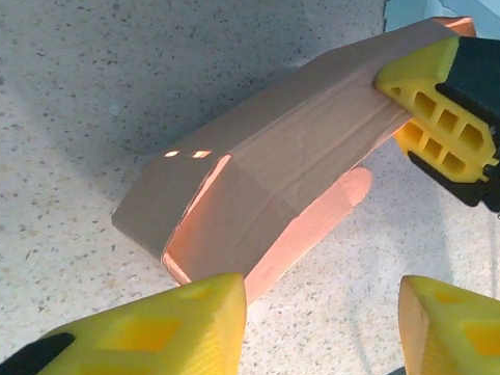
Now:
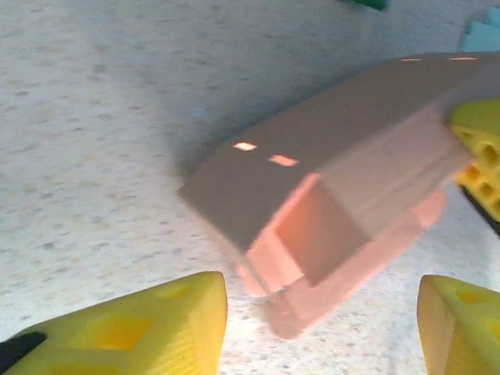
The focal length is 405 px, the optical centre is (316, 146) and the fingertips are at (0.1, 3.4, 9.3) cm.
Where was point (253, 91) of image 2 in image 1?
[170, 84]
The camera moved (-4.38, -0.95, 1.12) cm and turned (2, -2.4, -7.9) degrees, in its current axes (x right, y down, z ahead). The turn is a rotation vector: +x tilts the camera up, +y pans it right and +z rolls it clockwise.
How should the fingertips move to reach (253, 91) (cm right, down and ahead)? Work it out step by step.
Match in image 1: (170, 84)
Lens distortion: small
With the camera's turn undone = (170, 84) rotated by (-2, 2.4, 7.9) degrees = (198, 81)
Shift in x = 198 - 253 = -55 px
Pixels from centre = 198 - 316 = -118 px
Depth = (focal length * move right - pixels from centre * move ahead) / shift = (405 * (-4.38) - (-118) * 1.12) / (-55) = (-1773.9 - (-132.16)) / (-55) = -1641.74 / (-55) = 29.8 cm
Right of the camera = (x - centre x) * depth / focal length = (253 - 316) * 29.8 / 405 = -4.6 cm
Down from the camera = (y - centre y) * depth / focal length = (91 - 146) * 29.8 / 405 = -4.0 cm
Offset = (right, down, depth) - fingertips = (-4.6, -4.0, 29.8) - (0.1, 3.4, 9.3) = (-4.7, -7.4, 20.5) cm
Would the fingertips close on that exact spot? no
